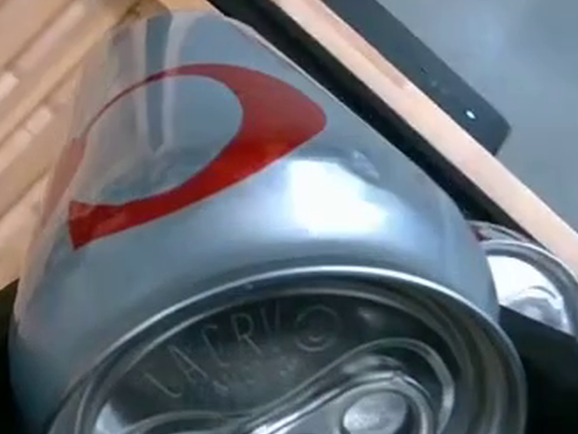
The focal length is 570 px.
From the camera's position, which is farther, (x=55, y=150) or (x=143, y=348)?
(x=55, y=150)

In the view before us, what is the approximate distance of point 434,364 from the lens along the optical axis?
7.2 centimetres

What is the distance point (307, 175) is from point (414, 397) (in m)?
0.03

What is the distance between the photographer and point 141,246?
0.204ft

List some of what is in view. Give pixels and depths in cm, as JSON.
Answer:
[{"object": "can", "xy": [235, 283], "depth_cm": 5.9}]

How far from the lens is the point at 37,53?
0.28 metres

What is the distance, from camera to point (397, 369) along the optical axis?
2.79 inches

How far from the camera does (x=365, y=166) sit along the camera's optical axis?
71 mm

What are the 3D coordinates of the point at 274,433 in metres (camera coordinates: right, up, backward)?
(-0.002, -0.026, -0.070)

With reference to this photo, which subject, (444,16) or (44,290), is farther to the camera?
(444,16)

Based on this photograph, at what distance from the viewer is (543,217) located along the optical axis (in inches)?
12.20

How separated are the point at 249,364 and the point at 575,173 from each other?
1.31m

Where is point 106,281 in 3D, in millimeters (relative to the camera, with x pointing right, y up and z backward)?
(-20, -7, -61)

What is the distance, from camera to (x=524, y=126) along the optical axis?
1228mm

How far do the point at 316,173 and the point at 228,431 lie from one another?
3.2 cm

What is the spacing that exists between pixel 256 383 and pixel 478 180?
0.25m

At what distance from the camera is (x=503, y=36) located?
123.0 cm

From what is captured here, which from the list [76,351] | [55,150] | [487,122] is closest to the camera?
[76,351]
